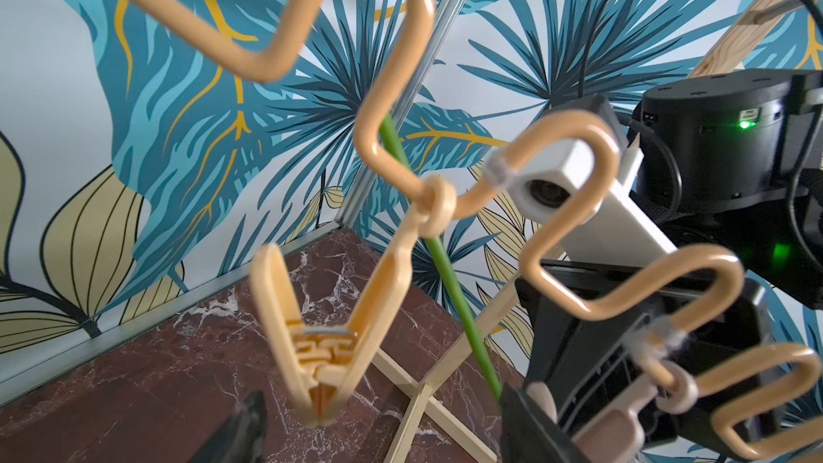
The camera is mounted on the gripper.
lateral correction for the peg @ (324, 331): Left
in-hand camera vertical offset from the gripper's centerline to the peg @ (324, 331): Up by 2.5 cm
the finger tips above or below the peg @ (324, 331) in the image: Below
